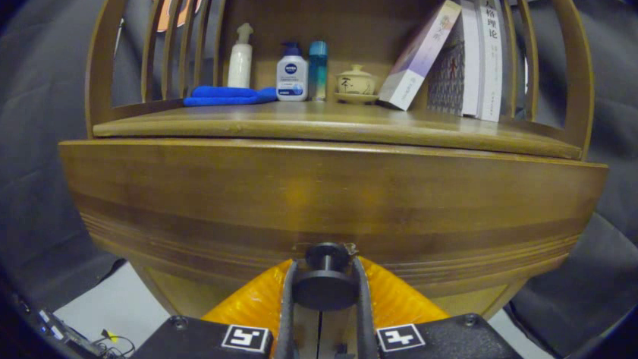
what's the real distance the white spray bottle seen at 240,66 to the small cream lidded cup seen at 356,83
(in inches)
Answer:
9.2 inches
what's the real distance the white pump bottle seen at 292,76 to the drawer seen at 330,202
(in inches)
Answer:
14.7 inches
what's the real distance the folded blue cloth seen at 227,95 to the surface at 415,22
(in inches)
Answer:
16.6 inches
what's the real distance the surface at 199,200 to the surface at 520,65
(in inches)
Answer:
17.7 inches
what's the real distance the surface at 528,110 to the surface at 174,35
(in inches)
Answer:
21.8 inches
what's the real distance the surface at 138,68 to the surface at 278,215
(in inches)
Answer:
44.7 inches
